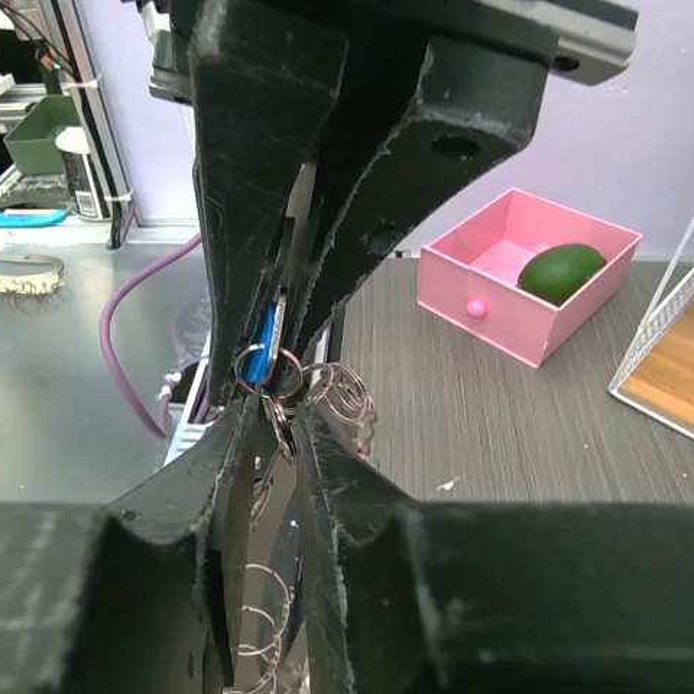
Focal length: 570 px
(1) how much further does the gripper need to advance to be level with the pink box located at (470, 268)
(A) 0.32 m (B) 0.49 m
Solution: A
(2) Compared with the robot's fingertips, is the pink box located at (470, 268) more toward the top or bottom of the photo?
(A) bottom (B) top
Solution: B
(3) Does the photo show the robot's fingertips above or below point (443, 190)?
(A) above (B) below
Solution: B
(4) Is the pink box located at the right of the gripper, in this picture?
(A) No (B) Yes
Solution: B
